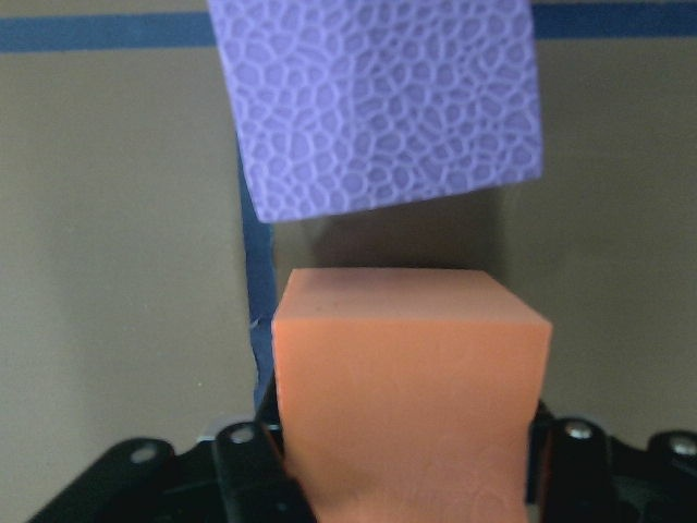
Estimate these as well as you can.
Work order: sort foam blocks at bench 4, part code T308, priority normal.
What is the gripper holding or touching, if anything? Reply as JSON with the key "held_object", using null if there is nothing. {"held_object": "orange block"}
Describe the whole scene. An orange block sits between the dark jaws of a gripper at the bottom of the view. Beyond it is a purple object with a pebble-like pattern on its face. The surface below is a plain brownish-tan, marked with strips of blue tape.
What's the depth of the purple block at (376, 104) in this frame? 3.8 inches.
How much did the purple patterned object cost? Can't tell from the photo.
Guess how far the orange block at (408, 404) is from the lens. 4.6 inches.
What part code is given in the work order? T308
